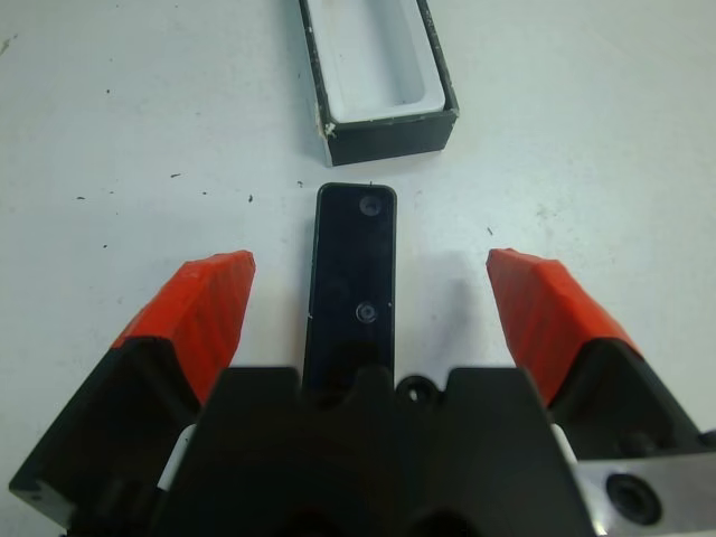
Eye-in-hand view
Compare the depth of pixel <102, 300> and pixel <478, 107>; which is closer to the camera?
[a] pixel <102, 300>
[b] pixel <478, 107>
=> a
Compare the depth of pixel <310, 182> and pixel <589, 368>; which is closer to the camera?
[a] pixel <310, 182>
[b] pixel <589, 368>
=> b
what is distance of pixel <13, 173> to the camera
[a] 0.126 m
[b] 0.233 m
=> a
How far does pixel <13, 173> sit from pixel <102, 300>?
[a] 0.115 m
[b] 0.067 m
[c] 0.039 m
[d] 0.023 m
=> b
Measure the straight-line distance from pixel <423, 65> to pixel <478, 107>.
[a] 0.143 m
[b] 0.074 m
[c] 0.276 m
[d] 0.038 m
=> d
